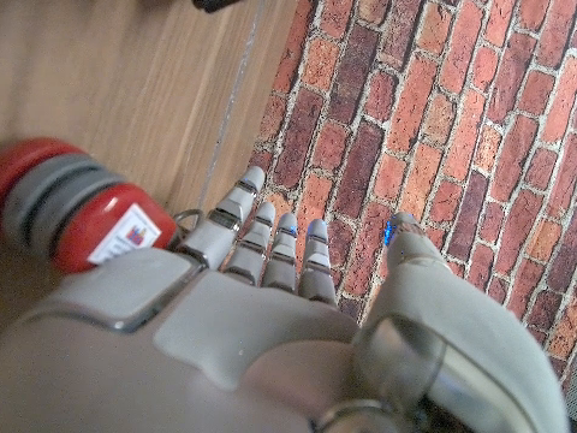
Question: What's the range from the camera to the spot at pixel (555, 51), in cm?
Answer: 57.5 cm.

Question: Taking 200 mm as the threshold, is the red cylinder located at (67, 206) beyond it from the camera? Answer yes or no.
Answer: No.

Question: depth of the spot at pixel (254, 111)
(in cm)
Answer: 41.6 cm.

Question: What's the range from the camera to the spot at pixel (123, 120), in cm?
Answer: 11.9 cm.

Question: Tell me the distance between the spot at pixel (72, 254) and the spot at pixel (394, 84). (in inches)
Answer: 24.4 in.

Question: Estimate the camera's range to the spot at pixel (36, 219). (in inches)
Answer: 2.8 in.

